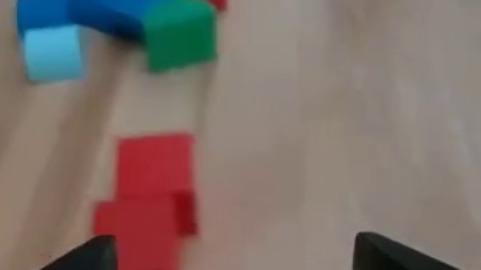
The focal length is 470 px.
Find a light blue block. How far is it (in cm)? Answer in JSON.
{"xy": [53, 50], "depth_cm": 24.4}
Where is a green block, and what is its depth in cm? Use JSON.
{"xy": [180, 20], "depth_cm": 23.0}
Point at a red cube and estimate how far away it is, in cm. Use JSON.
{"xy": [154, 157], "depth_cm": 17.1}
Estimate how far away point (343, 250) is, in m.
0.174
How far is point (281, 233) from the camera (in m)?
0.180
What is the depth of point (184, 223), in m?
0.173
